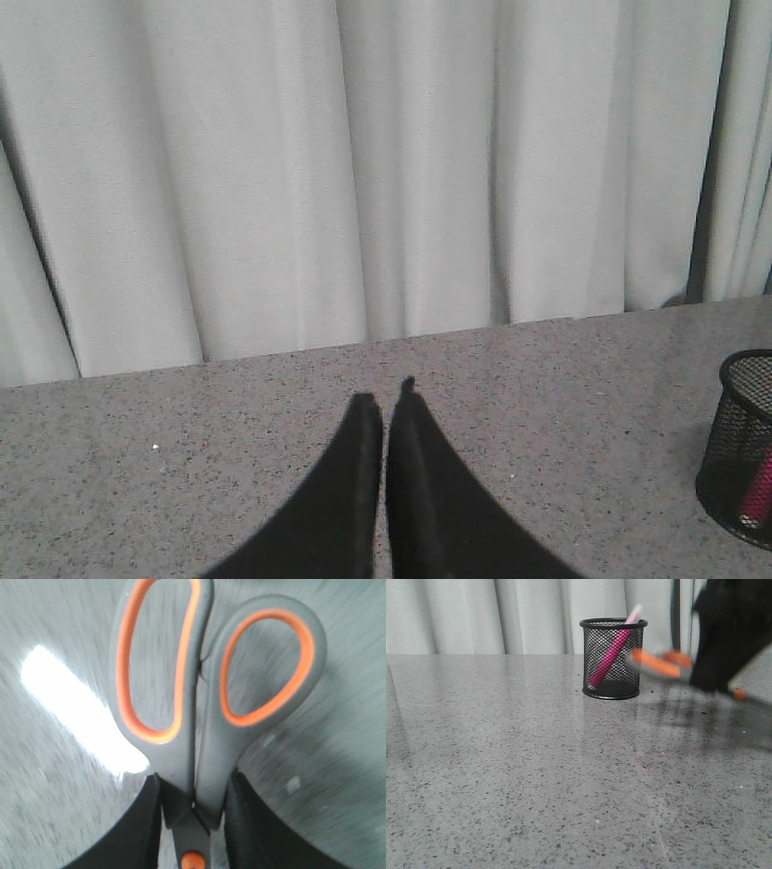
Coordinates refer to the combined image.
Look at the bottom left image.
**Question:** Tell me the distance from the viewpoint to the point at (76, 838). In cm, please.
**Answer:** 18.2

**Question:** Compute the depth of the point at (11, 845) in camera coordinates. In cm, please.
**Answer:** 18.2

**Question:** What is the distance between the camera and the point at (290, 804) in cm?
**Answer:** 18.2

**Question:** Depth ordering question: the point at (156, 817) in front of the point at (147, 748) relative to the camera?
**Answer:** Yes.

**Question:** Is the camera more than 30 centimeters away from the point at (117, 600)?
**Answer:** No.

**Question:** camera to the point at (201, 825) distance pls
In cm, please.
**Answer:** 11.6

**Question:** Say how far the point at (117, 600) is from the point at (156, 817). In cm, please.
**Answer:** 14.0

